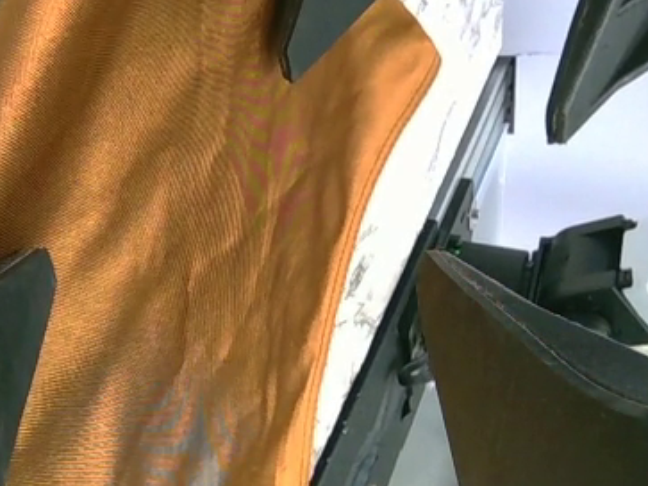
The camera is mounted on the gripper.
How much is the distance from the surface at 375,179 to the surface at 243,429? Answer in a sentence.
A string stretched from the surface at 375,179 to the surface at 243,429 would measure 0.140 m.
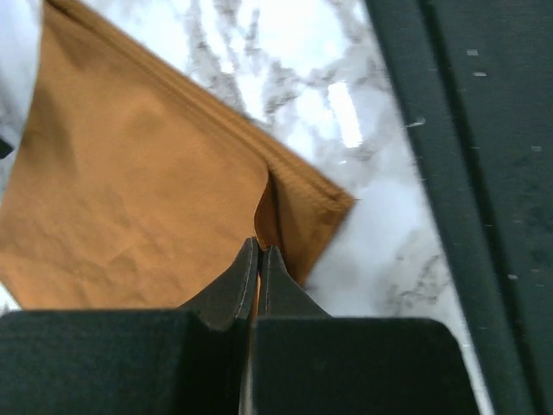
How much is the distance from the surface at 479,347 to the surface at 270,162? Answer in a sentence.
A string stretched from the surface at 479,347 to the surface at 270,162 would measure 0.124 m.
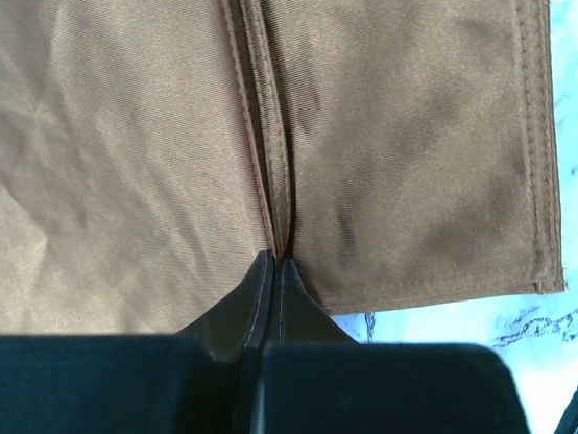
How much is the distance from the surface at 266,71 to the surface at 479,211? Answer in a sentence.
A string stretched from the surface at 266,71 to the surface at 479,211 would measure 0.083 m.
